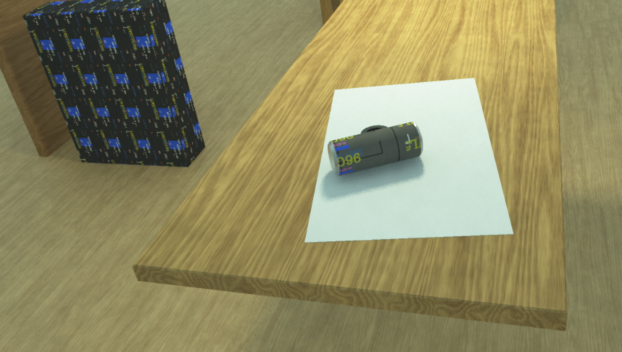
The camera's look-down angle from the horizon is 32°.
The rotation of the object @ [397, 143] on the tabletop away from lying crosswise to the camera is 12°.
